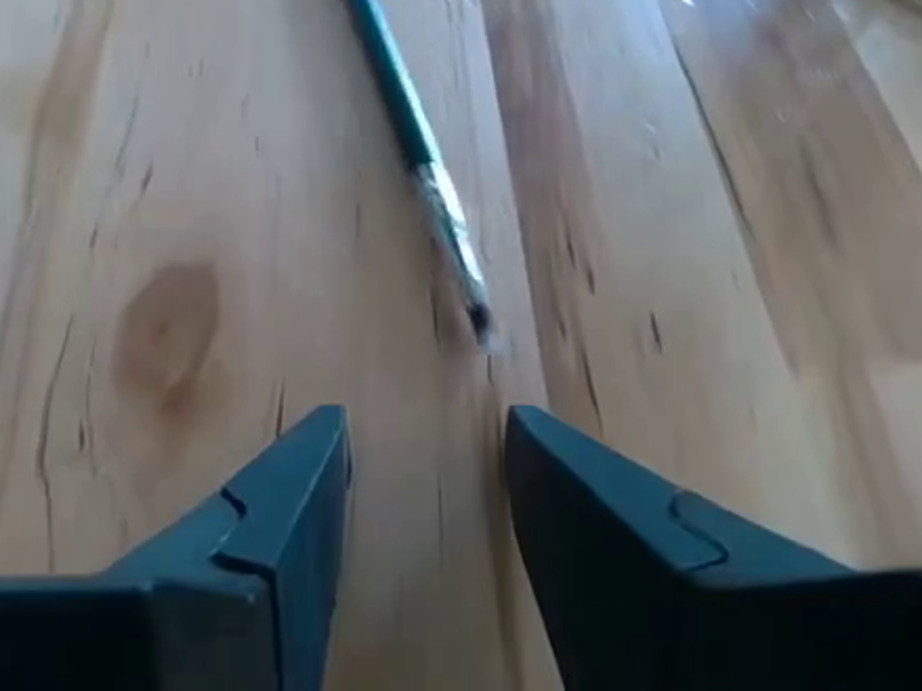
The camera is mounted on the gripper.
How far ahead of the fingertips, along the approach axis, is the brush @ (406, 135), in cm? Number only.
3
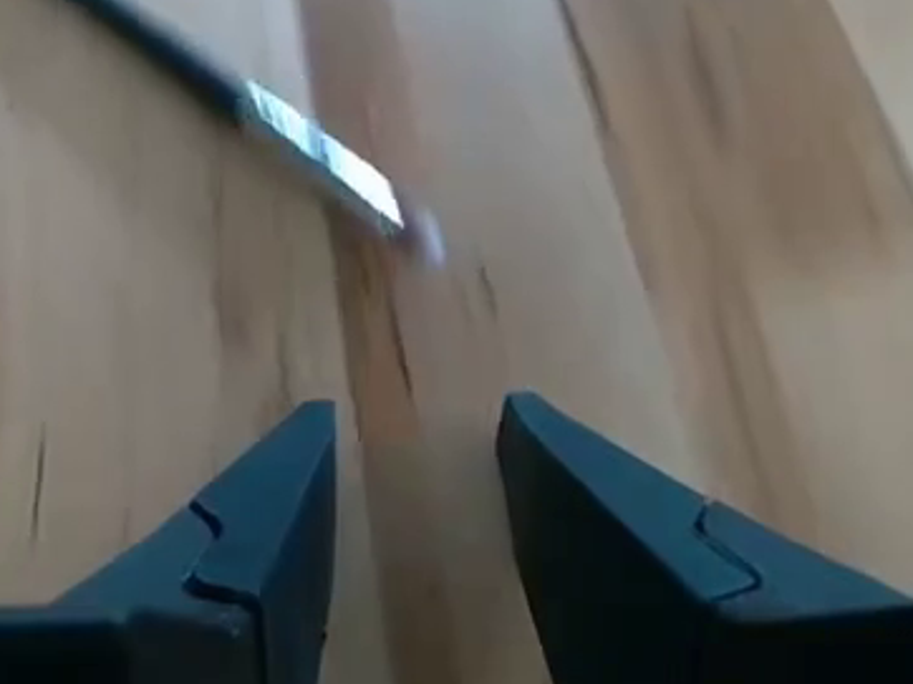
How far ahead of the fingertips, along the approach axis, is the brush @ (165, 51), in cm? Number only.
4
